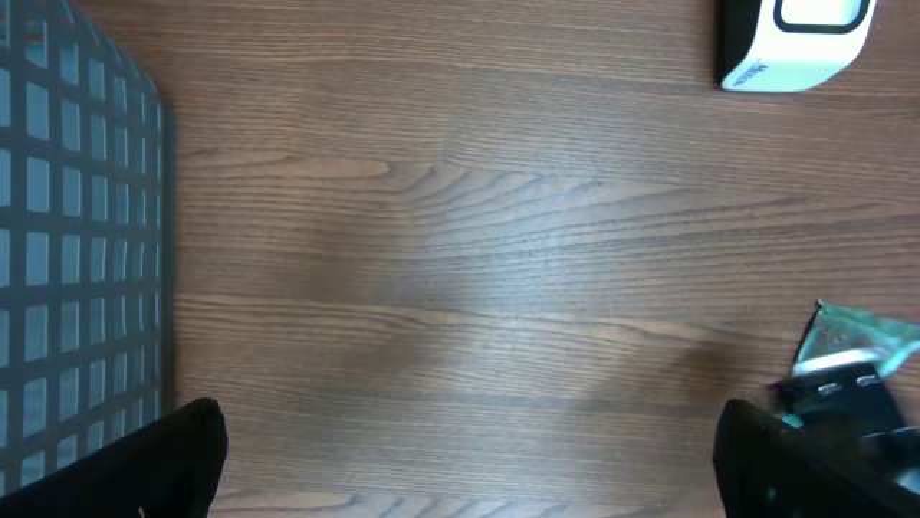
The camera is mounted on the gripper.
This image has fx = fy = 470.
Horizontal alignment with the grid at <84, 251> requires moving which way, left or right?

Left

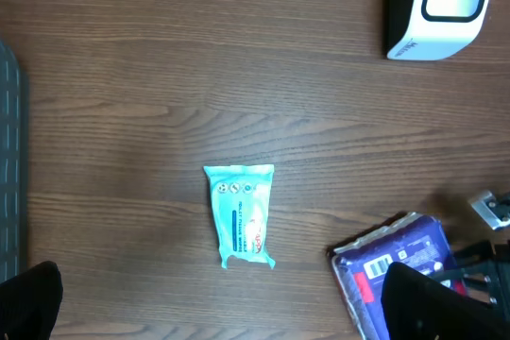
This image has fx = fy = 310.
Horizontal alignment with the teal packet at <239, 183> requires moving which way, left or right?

Right

